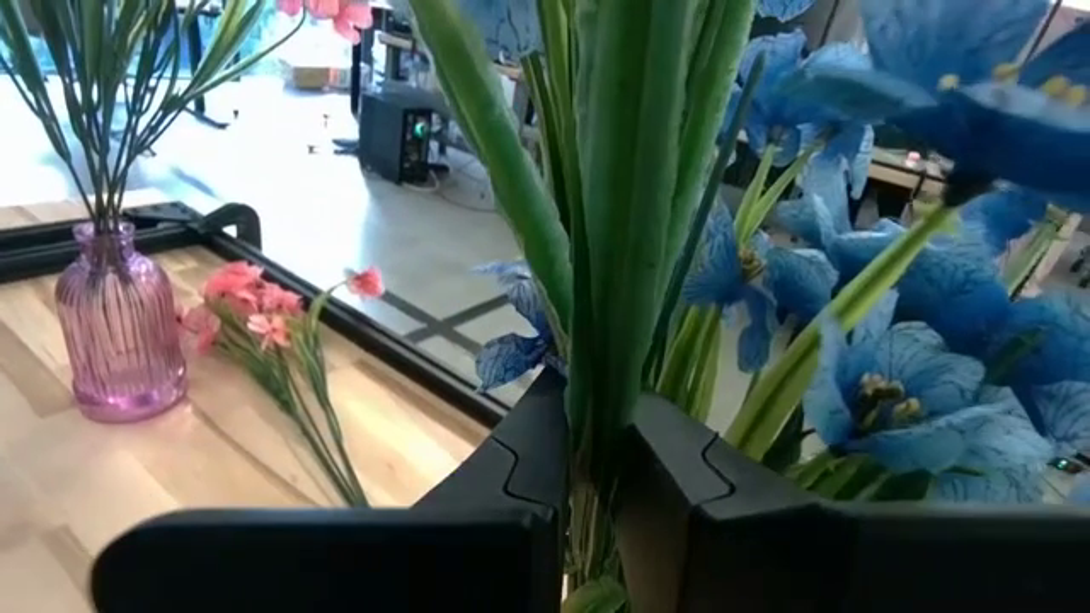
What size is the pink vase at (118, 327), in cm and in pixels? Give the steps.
Actual span ≈ 12.5 cm
Edge pixels: (103, 235), (135, 420)
Span in the image = √((135 − 103)² + (420 − 235)²) = 188 px
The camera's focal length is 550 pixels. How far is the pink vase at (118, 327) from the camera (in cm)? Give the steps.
Depth = focal length × actual span / span in the image = 550 × 12.5 / 188 = 36.6 cm
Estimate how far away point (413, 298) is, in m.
2.311
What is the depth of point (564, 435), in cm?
7.6
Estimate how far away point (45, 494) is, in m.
0.311
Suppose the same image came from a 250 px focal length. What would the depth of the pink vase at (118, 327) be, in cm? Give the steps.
Depth = focal length × actual span / span in the image = 250 × 12.5 / 188 = 16.6 cm
